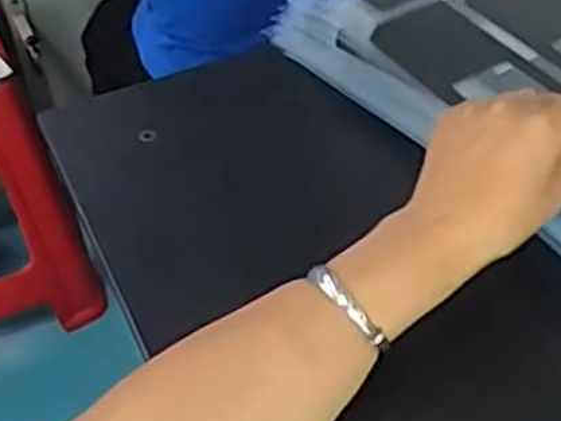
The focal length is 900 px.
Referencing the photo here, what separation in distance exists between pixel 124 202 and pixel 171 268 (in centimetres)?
5.8

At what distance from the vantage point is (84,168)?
2.111 ft

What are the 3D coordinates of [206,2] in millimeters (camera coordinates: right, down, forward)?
(-80, -227, 967)

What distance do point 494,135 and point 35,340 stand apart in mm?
1150

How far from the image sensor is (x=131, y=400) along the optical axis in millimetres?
428

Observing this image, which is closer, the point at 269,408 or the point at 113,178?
the point at 269,408

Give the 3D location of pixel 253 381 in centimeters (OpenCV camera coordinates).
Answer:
(-1.3, 8.3, 44.4)

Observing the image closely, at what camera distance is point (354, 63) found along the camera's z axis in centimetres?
68.5

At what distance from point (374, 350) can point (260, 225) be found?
0.184m

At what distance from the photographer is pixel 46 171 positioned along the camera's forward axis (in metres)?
1.291

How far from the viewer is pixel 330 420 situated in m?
0.463

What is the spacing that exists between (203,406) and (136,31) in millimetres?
771

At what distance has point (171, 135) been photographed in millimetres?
665

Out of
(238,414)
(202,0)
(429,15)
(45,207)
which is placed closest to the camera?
(238,414)

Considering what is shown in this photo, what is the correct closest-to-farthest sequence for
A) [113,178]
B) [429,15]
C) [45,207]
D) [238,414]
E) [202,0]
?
[238,414], [113,178], [429,15], [202,0], [45,207]

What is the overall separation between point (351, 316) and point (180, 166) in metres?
0.227

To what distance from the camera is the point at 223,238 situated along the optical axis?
2.067 feet

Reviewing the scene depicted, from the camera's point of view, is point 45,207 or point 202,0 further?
point 45,207

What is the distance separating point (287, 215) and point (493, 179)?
192 millimetres

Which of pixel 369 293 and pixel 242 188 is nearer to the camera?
pixel 369 293

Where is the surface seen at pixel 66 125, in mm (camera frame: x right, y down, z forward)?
(-163, -64, 679)

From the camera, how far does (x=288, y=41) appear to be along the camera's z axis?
740 mm

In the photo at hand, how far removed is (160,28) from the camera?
3.437ft
